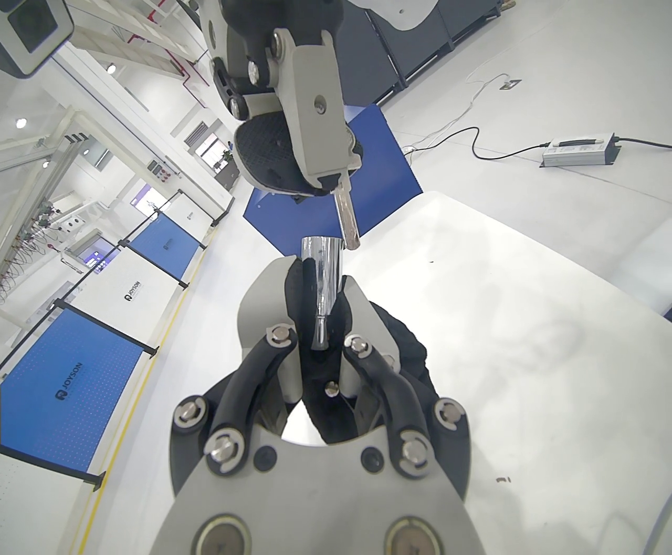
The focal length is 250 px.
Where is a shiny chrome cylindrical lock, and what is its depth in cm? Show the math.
Location: (325, 251)
Edges: (322, 236), (322, 350)
Size in the image = 350 − 236 = 114 px
Real size ≈ 5.3 cm
Depth = focal length × real size / size in the image = 250 × 5.3 / 114 = 11.6 cm
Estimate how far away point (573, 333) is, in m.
0.247
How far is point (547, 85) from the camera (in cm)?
151.6
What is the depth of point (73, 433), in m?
2.006
